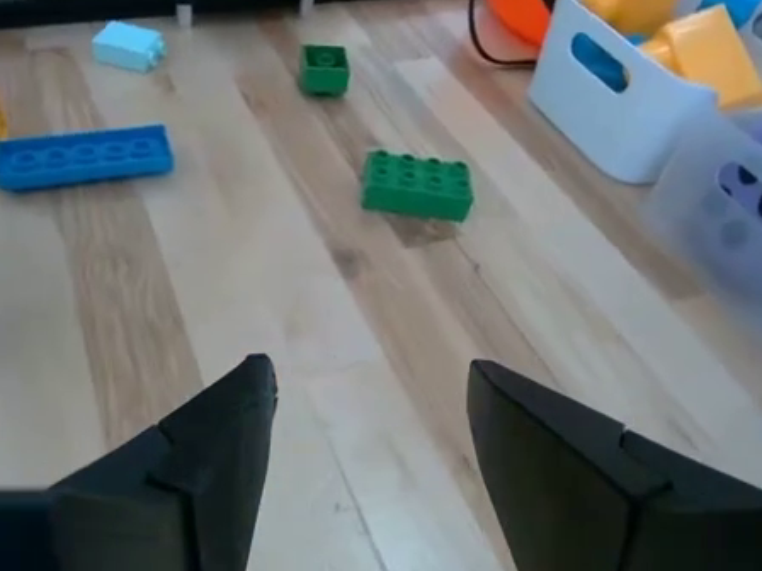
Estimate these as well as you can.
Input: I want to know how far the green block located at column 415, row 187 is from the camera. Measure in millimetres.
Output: 327 mm
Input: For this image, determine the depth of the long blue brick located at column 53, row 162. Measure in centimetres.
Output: 31.1 cm
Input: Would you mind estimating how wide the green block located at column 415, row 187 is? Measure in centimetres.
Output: 3.6 cm
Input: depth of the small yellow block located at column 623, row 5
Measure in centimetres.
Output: 38.3 cm
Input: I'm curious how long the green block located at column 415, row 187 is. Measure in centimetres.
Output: 6.4 cm
